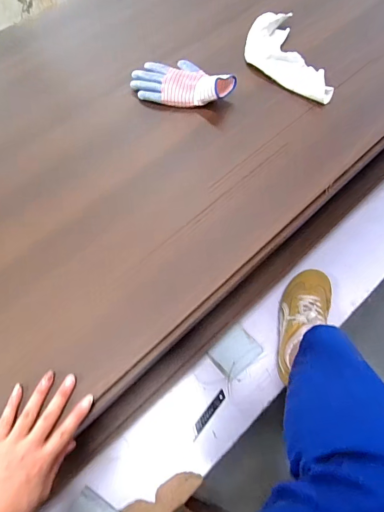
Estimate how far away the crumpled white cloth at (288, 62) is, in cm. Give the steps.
Edges: (270, 12), (322, 104)
Real size ~ 21.4 cm
Apparent size = sqrt((322 - 270)**2 + (104 - 12)**2) = 106 px
Focal length ~ 330 px
Depth = focal length * real size / apparent size = 330 * 21.4 / 106 = 66.6 cm
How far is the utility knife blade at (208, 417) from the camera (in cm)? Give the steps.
Edges: (224, 392), (194, 433)
Real size ~ 9.7 cm
Apparent size = sqrt((224 - 194)**2 + (433 - 392)**2) = 51 px
Depth = focal length * real size / apparent size = 330 * 9.7 / 51 = 62.8 cm
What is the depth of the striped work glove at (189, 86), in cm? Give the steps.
Edges: (131, 72), (233, 90)
Real size ~ 19.9 cm
Apparent size = sqrt((233 - 131)**2 + (90 - 72)**2) = 104 px
Depth = focal length * real size / apparent size = 330 * 19.9 / 104 = 63.1 cm
